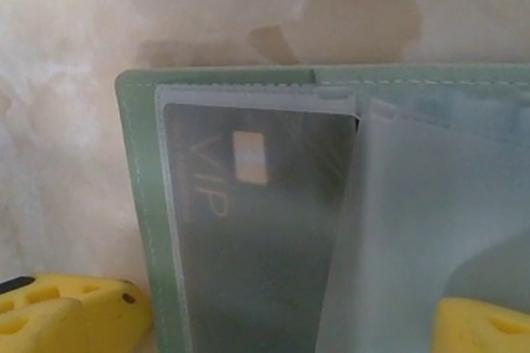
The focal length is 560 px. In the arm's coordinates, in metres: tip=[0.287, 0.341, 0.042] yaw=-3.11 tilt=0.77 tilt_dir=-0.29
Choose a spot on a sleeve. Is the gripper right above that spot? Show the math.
Sleeve: pixel (470, 222)
Going straight down, the gripper lands at: (336, 275)
Gap right in the image ≈ 0.024 m
Gap up in the image ≈ 0.016 m
Image right, in the arm's axes = (cos(yaw), sin(yaw)) = (cos(-3.11), sin(-3.11)) = (-1.000, -0.032)
Image up, in the arm's axes = (-sin(yaw), cos(yaw)) = (0.032, -1.000)
Move = gap right × image right + gap up × image up = 0.024 × (-1.000, -0.032) + 0.016 × (0.032, -1.000) = (-0.023, -0.017) m
Goal = tip + move = (0.287, 0.341) + (-0.023, -0.017) = (0.264, 0.324) m
Distance to move = √((-0.023)² + (-0.017)²) = 0.029 m
Lined up (within 0.02 m)? 0.029 ≥ 0.02, so no
